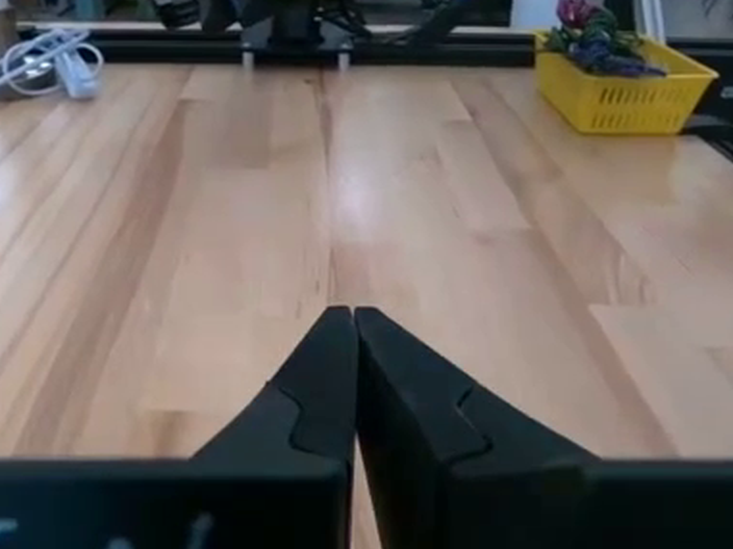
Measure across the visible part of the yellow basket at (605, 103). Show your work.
Real size ≈ 15.0 cm
Edge pixels: (537, 82), (706, 91)
Size in pixels = √((706 - 537)² + (91 - 82)²) = 169 px
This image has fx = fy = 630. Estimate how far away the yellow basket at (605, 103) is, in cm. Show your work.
Depth = focal length × real size / size in pixels = 630 × 15.0 / 169 = 55.9 cm
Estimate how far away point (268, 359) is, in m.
0.305
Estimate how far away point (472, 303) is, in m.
0.344
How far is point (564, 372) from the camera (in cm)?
30.0
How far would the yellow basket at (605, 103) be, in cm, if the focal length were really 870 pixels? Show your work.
Depth = focal length × real size / size in pixels = 870 × 15.0 / 169 = 77.2 cm
